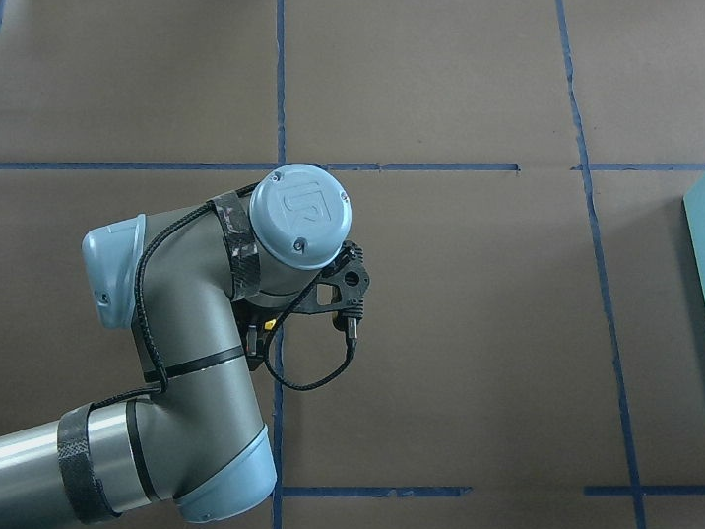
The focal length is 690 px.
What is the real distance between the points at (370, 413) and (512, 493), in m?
0.175
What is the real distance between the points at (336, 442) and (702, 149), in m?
0.618
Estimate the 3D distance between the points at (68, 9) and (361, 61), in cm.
42.4
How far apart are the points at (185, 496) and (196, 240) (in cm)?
17.9
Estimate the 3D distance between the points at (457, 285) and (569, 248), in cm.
15.2
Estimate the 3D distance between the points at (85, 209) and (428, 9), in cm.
55.5
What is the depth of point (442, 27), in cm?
97.9
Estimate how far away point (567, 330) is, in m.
0.825
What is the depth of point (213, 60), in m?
0.958
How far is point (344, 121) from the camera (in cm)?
92.8
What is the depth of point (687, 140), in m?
0.918
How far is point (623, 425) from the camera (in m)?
0.788
